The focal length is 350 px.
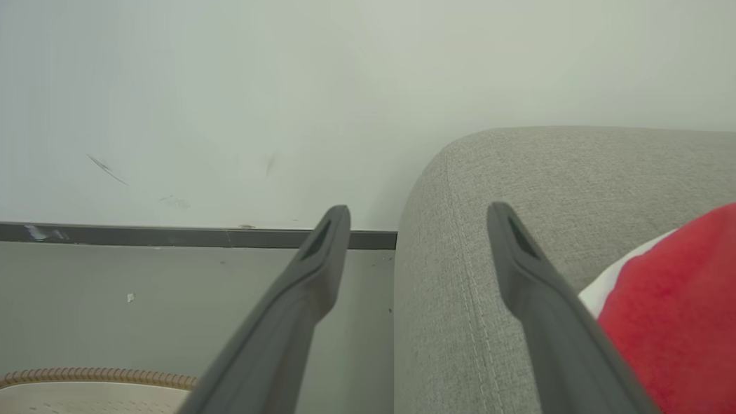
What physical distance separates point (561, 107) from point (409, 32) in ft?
0.729

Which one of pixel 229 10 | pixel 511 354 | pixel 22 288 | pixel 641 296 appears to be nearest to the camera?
pixel 641 296

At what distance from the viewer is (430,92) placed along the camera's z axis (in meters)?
0.431

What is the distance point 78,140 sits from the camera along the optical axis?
0.518 metres

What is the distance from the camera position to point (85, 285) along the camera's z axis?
0.599m

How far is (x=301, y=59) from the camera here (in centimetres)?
41.6

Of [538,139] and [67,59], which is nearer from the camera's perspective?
[538,139]

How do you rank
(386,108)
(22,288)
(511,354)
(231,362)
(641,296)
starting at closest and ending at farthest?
(231,362) < (641,296) < (511,354) < (386,108) < (22,288)

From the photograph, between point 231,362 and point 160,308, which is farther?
point 160,308

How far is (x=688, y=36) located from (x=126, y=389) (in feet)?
2.319

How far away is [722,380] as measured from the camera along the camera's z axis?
8.8 centimetres

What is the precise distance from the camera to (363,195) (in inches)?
21.96

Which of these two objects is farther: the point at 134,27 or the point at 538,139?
the point at 134,27

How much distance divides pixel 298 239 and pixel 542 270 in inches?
22.88

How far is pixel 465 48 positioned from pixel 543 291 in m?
0.387

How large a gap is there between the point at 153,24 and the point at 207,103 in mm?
102

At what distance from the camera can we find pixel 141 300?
576 millimetres

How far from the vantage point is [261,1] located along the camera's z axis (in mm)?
376

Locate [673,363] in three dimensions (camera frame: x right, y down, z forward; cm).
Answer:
(9.9, 5.1, 10.2)

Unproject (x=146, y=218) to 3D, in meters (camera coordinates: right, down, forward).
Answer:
(-0.377, 0.019, 0.622)

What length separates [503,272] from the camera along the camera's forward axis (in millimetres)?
83

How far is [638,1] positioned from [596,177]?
0.868 ft

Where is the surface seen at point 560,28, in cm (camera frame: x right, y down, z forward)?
(21.6, -20.2, 36.5)
